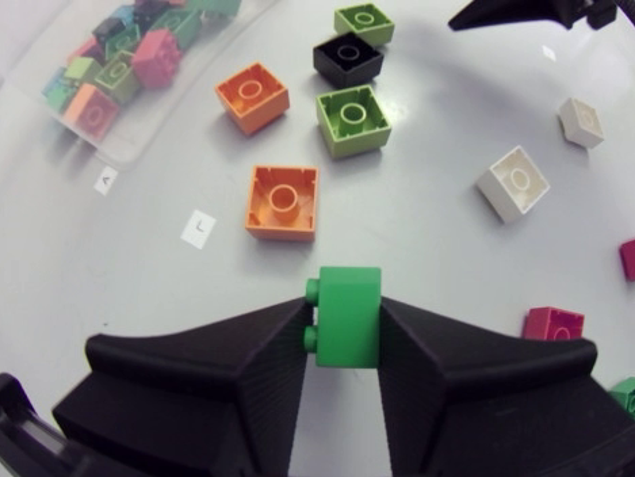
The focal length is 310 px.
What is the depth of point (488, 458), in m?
0.030
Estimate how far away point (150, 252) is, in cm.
14.7
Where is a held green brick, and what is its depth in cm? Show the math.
Location: (351, 301)
Edge pixels: (340, 368), (344, 267)
Span in the image = √((344 - 340)² + (368 - 267)²) = 101 px
True span ≈ 3.3 cm
Distance from the camera = focal length · true span / span in the image = 310 · 3.3 / 101 = 10.1 cm
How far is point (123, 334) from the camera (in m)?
0.133
